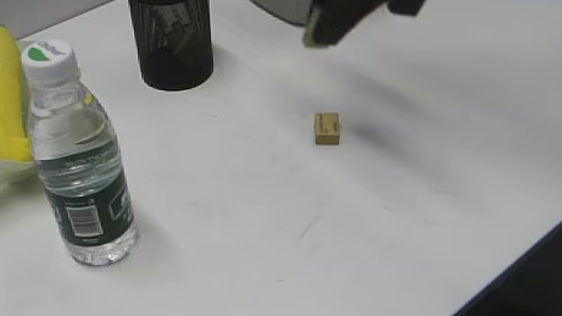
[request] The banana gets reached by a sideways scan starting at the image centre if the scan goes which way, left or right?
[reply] Left
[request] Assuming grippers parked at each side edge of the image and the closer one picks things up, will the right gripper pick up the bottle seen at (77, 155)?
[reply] No
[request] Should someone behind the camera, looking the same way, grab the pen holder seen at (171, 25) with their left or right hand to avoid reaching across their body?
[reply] Left
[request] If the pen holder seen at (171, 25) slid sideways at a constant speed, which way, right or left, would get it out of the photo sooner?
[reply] Left
